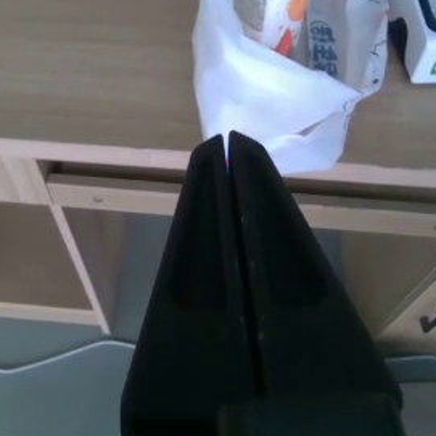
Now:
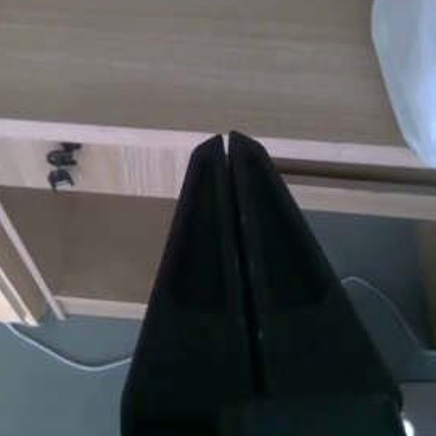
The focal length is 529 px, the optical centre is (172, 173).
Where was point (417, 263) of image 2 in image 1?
[339, 265]
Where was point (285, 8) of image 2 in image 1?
[125, 12]
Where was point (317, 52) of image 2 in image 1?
[146, 56]
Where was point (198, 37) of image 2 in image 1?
[29, 42]
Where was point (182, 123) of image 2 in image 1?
out of view
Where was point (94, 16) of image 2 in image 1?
out of view
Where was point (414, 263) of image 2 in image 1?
[336, 265]
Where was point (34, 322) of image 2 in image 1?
out of view
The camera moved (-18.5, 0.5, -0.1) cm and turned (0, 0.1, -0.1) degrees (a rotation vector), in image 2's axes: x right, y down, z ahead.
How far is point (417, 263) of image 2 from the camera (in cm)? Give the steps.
Same point in image 1: (339, 265)
Lens distortion: small
Corrected for the turn = (339, 265) rotated by (0, -0.1, 0.1) degrees = (338, 265)
Shift in x = 338 - 417 = -79 px
Pixels from centre = 338 - 172 = 166 px
Depth = (focal length × move right - pixels from centre × move ahead) / shift = (529 × (-18.5) - 166 × (-0.1)) / (-79) = (-9786.5 - (-16.6)) / (-79) = -9769.9 / (-79) = 123.7 cm
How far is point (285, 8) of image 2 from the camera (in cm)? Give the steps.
Same point in image 1: (125, 12)
Lens distortion: small
Corrected for the turn = (125, 12) rotated by (0, -0.1, 0.1) degrees = (124, 12)
Shift in x = 124 - 285 = -161 px
Pixels from centre = 124 - 172 = -48 px
Depth = (focal length × move right - pixels from centre × move ahead) / shift = (529 × (-18.5) - (-48) × (-0.1)) / (-161) = (-9786.5 - 4.8) / (-161) = -9791.3 / (-161) = 60.8 cm
